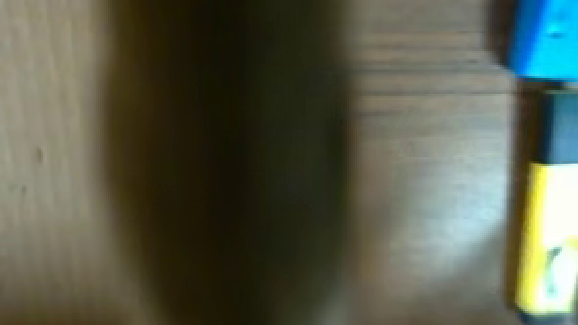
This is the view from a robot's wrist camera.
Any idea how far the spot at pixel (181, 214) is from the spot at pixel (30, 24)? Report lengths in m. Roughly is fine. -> 0.10 metres
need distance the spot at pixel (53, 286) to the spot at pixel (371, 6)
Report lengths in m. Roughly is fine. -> 0.18 metres
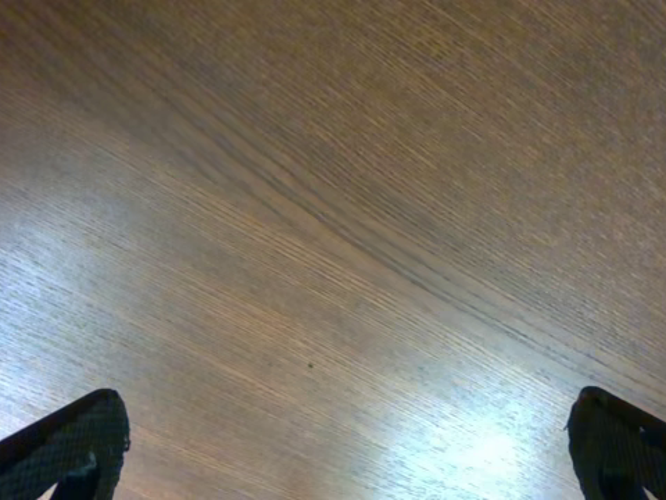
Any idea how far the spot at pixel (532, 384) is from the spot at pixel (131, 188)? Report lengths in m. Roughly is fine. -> 0.25 metres
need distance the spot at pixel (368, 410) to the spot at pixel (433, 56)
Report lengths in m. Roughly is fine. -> 0.20 metres
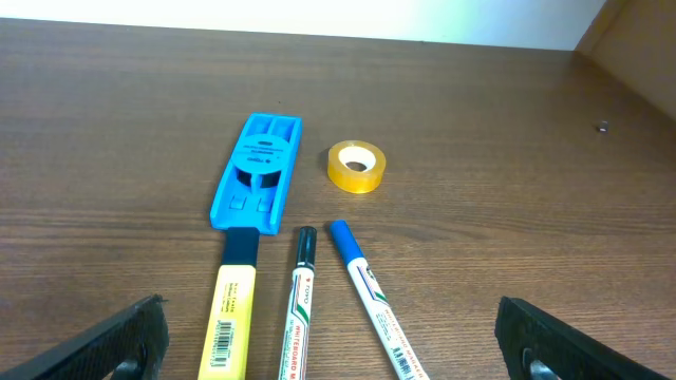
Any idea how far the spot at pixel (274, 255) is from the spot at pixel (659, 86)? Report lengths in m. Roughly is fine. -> 0.62 metres
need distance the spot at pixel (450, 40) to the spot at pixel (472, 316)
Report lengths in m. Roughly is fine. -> 0.52 metres
